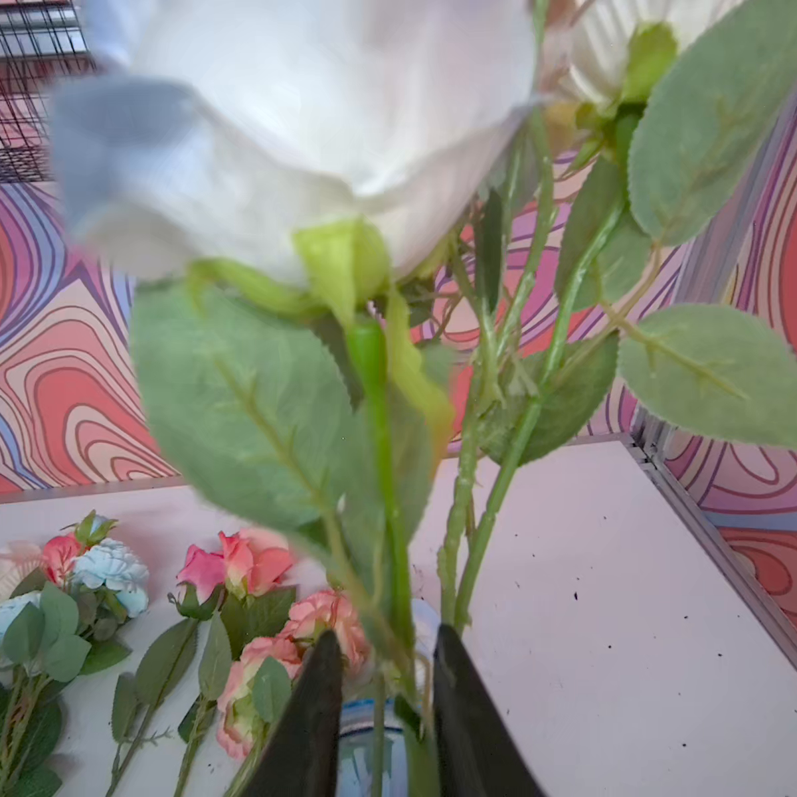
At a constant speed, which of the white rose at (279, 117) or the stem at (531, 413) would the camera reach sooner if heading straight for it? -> the white rose
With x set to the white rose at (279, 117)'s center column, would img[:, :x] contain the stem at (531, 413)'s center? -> no
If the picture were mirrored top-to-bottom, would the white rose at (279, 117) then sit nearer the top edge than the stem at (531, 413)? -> no
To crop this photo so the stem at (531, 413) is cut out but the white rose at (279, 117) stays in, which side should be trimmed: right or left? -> right
